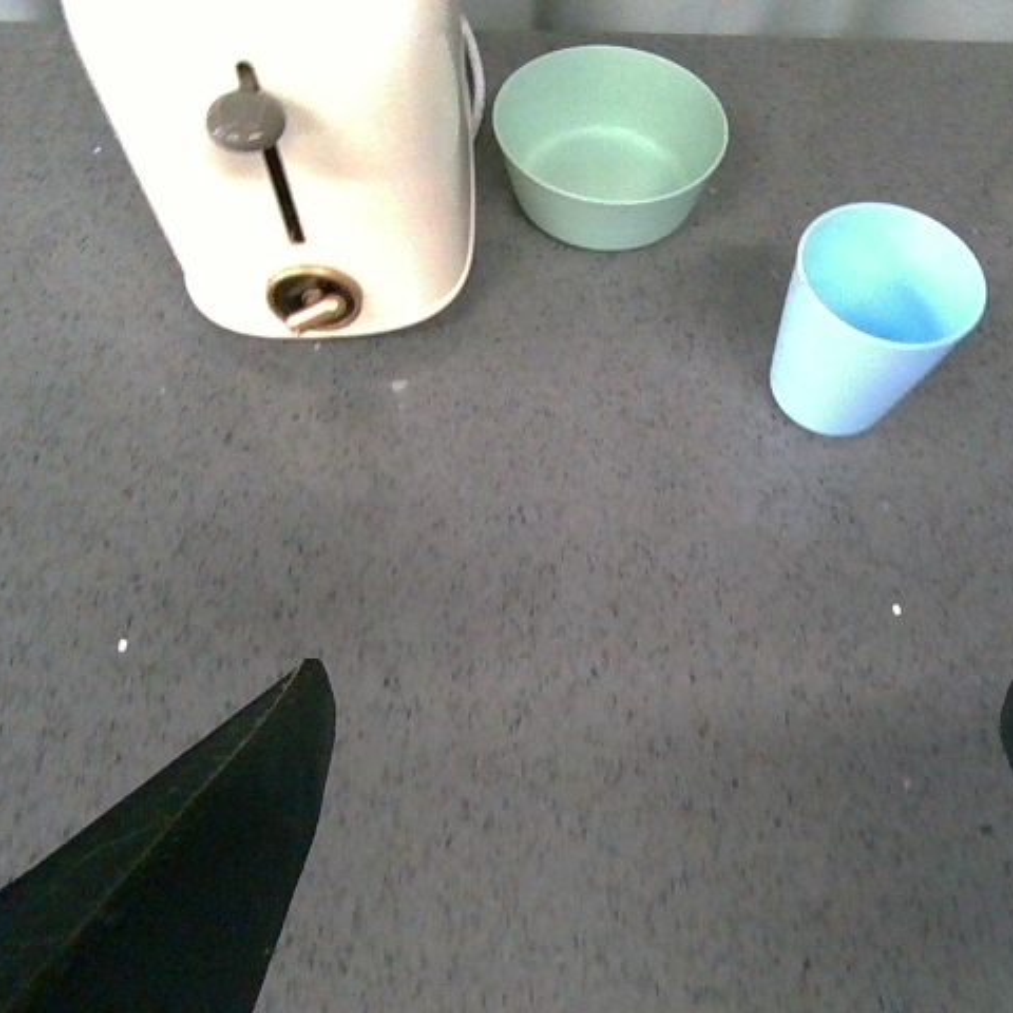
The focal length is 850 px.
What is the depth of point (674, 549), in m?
0.36
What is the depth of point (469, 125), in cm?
41.7
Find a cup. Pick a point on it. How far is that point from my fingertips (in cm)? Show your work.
Where the fingertips would meet: pixel (659, 695), depth ≈ 10.2 cm
Cup: pixel (889, 285), depth ≈ 37.2 cm
Ahead = object depth - fingertip depth = 37.2 - 10.2 = 27.0 cm
Right of the fingertips ≈ 12.6 cm
Down from the fingertips ≈ -12.4 cm
Total distance = √(ahead² + right² + down²) = √(27.0² + 12.6² + (-12.4)²) = 32.3 cm
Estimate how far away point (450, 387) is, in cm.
39.3
